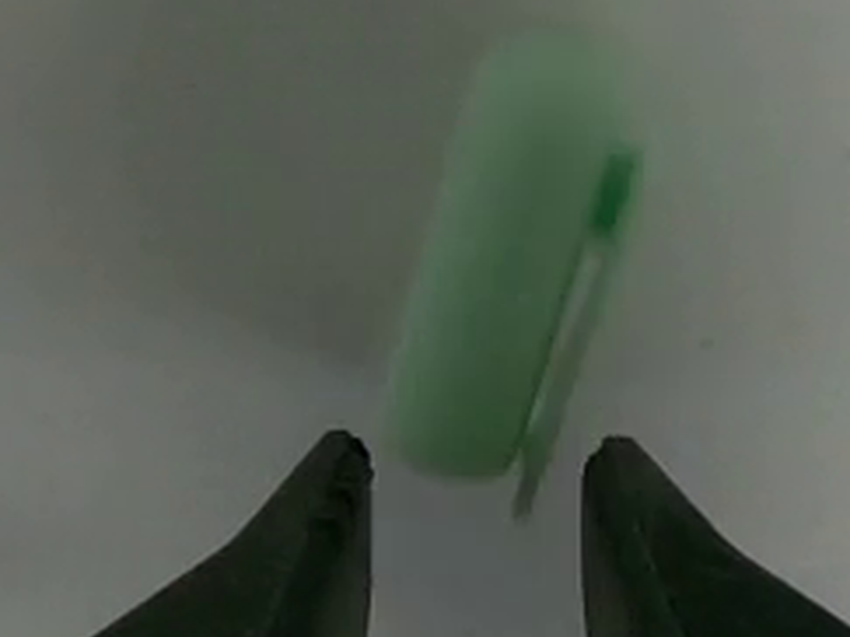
**Would a ruler show the green cap at (505, 295) as wider than 1 cm? Answer yes or no.**
Yes.

**Can you tell how far the green cap at (505, 295) is from the camera in cm?**
15.3

